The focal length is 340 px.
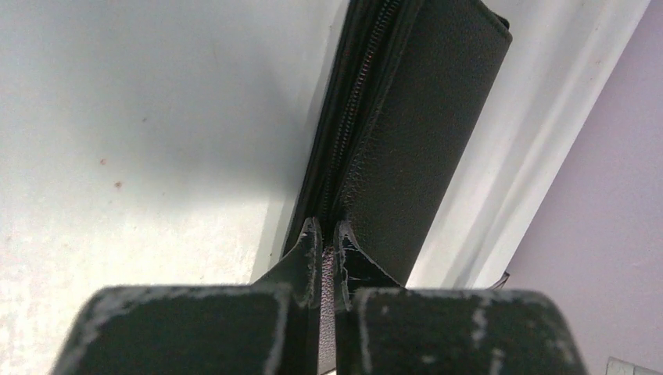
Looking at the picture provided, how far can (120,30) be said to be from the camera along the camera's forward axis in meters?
0.083

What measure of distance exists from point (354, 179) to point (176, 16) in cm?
9.5

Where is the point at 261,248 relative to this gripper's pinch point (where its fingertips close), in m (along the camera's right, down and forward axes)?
(-0.031, 0.008, 0.002)

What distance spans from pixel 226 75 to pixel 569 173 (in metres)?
0.694

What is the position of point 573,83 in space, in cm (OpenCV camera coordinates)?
(28.7, -12.5, 39.9)

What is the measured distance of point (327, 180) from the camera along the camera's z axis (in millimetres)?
148

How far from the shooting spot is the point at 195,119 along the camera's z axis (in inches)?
4.15

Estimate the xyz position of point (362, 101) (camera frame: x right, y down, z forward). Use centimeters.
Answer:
(1.2, -3.7, 14.4)

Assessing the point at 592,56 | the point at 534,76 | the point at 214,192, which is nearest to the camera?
the point at 214,192

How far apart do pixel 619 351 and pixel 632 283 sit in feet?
0.413

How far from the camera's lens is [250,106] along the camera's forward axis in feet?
0.384

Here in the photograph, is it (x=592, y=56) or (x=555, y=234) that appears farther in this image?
(x=555, y=234)

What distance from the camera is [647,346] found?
1.838 ft

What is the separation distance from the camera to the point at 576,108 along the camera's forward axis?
47.0 centimetres

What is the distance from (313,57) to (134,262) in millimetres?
96

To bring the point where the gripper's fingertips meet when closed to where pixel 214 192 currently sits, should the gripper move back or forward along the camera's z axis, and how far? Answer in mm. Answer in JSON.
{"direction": "back", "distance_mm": 27}

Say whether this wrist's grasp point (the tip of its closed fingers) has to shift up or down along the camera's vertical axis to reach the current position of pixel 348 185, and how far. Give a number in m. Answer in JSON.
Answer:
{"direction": "up", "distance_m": 0.020}

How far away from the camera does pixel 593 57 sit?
40.7 centimetres

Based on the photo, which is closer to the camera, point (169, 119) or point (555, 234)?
point (169, 119)

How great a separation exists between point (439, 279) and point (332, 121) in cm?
28.8

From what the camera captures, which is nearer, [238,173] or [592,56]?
[238,173]

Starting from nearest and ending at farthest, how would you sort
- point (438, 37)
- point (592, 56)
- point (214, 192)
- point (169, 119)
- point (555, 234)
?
1. point (169, 119)
2. point (214, 192)
3. point (438, 37)
4. point (592, 56)
5. point (555, 234)

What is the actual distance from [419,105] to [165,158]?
0.127 metres

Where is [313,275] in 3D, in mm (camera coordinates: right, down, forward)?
(-5, 23, 88)

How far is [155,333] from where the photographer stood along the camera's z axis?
0.102 ft

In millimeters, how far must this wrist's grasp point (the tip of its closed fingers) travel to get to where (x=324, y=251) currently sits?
44

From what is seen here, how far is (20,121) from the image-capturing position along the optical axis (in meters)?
0.077
